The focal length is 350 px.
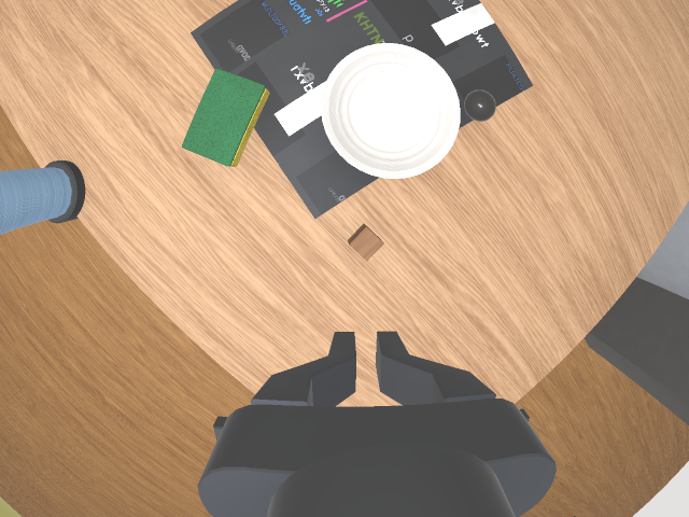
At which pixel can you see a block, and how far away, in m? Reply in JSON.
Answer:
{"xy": [365, 242], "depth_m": 0.402}

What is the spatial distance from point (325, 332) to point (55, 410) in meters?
2.034

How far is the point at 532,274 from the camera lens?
0.454 metres

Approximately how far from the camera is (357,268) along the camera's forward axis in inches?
17.27

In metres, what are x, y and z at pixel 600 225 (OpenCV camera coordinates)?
(0.398, -0.051, 0.442)

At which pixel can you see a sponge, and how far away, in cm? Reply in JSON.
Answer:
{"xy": [225, 117], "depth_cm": 35.2}

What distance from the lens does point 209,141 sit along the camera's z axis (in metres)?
0.357

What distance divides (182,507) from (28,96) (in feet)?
7.203

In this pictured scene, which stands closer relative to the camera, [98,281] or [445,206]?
[445,206]

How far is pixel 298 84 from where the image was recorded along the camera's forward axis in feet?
1.244

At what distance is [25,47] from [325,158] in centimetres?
55.6

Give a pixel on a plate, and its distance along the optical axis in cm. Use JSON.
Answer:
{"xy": [390, 111], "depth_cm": 38.8}

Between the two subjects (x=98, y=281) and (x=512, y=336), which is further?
(x=98, y=281)

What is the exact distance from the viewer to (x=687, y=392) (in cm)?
70.6

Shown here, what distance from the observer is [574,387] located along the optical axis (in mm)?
1484

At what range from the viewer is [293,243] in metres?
0.427

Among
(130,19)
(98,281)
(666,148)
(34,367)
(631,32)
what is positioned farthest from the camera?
(34,367)

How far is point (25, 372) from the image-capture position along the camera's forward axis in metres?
1.322

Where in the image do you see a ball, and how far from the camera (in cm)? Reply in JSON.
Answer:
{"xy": [479, 106], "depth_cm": 35.9}

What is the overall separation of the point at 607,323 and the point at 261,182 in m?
1.555

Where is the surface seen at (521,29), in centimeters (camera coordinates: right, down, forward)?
(24.6, -31.8, 37.0)
